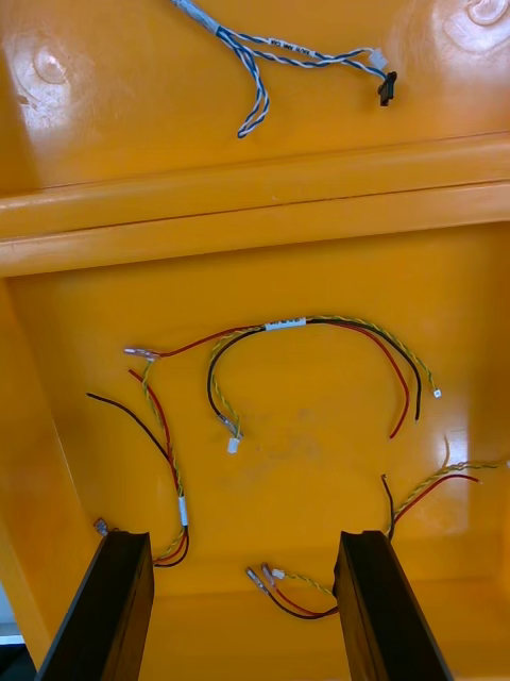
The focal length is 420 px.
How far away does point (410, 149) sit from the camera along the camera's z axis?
0.531 ft

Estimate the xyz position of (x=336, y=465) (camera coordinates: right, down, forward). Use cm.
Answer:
(6.1, 8.4, 28.2)

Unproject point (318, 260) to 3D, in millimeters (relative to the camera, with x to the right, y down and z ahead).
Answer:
(40, -44, 234)

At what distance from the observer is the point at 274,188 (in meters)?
0.162

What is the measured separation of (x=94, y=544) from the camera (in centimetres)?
30.8

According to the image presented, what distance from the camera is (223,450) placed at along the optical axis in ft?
0.913

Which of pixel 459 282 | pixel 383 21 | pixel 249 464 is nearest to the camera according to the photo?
pixel 383 21

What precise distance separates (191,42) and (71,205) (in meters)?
0.105

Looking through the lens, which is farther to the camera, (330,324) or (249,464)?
(249,464)

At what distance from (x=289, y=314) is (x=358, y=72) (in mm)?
126

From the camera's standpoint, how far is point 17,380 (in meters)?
0.245

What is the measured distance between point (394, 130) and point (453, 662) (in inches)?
12.87

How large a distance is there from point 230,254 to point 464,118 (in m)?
0.138

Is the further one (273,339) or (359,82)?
(273,339)

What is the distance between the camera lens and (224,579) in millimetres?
319

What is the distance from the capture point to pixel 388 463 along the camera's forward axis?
0.922 feet

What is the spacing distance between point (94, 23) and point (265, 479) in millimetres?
275

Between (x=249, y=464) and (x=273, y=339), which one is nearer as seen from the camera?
(x=273, y=339)

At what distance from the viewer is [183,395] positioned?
0.265 meters

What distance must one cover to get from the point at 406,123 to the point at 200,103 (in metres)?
0.104

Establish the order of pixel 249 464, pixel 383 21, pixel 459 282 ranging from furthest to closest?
pixel 249 464, pixel 459 282, pixel 383 21

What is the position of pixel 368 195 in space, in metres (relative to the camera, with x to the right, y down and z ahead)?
(0.047, -0.056, 0.162)

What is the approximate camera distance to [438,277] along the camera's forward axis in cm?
23.7
